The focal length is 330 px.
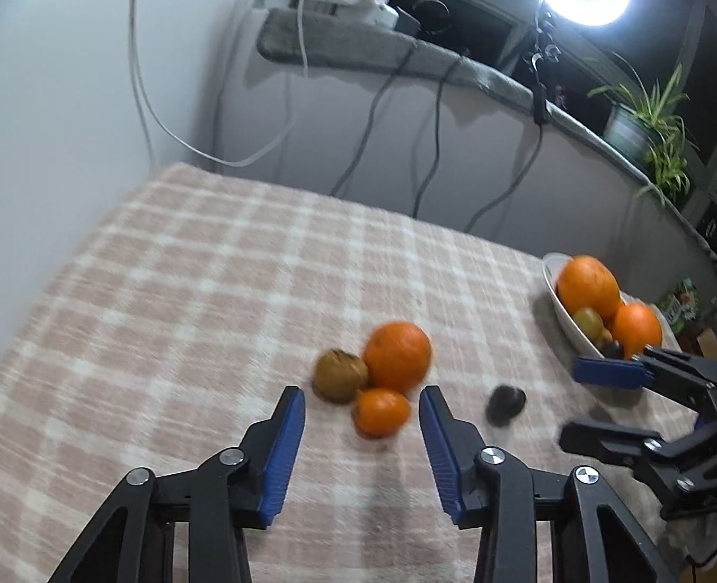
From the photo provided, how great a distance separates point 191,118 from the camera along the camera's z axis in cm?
33.3

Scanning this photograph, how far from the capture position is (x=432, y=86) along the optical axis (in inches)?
15.43

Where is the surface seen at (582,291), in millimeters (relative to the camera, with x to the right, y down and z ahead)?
(209, -3, 254)

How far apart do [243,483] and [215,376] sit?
0.094 metres

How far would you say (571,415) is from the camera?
19.6 cm

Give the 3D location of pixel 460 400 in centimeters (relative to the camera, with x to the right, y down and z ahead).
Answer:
(6.2, 6.6, 18.3)

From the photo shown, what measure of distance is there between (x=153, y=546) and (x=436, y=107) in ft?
1.696

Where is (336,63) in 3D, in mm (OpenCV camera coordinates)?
(-31, -312, 365)

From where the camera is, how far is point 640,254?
22.41 inches

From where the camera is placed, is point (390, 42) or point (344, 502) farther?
point (390, 42)

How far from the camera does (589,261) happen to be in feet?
0.870

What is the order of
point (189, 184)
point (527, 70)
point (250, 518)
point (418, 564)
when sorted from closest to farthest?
point (250, 518) < point (418, 564) < point (189, 184) < point (527, 70)

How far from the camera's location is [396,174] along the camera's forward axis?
49.0 cm

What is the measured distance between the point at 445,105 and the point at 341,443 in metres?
0.458

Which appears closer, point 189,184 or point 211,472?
point 211,472

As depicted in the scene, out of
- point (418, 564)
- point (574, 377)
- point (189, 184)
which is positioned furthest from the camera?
point (189, 184)

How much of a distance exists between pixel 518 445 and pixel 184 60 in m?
0.460

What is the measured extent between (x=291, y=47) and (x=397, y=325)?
398 mm

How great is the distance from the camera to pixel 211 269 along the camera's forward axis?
204 millimetres

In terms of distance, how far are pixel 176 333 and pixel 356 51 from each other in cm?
40.8

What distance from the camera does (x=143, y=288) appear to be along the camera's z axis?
17.5 centimetres

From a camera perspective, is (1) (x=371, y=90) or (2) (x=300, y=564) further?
(1) (x=371, y=90)

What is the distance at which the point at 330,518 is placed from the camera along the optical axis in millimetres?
114
